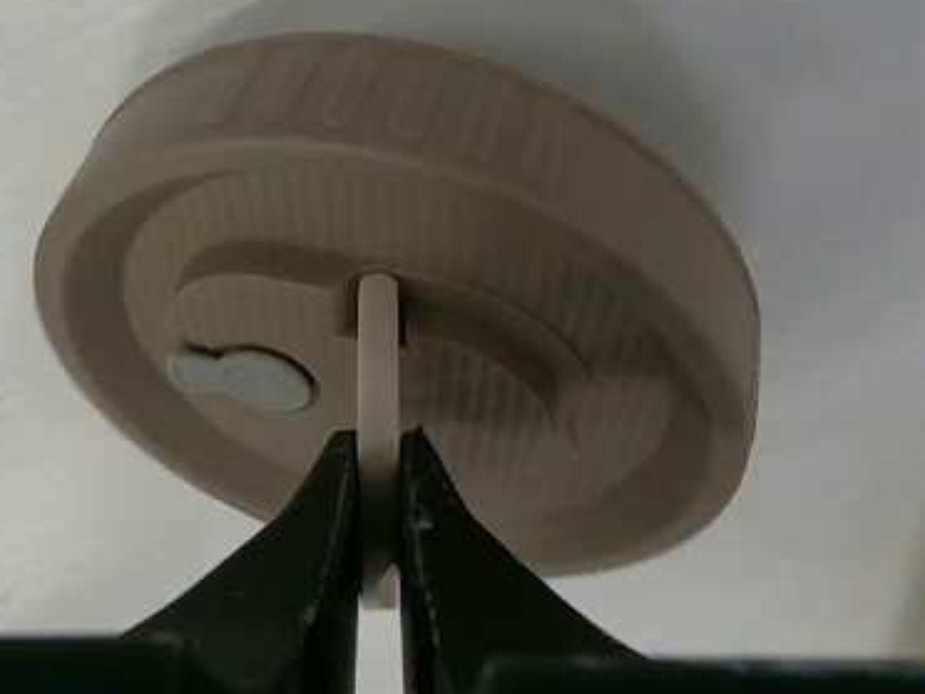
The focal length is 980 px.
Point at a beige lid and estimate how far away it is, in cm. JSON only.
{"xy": [284, 165], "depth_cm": 11.7}
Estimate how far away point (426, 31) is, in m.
0.154
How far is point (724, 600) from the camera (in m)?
0.237
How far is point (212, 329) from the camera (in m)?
0.152
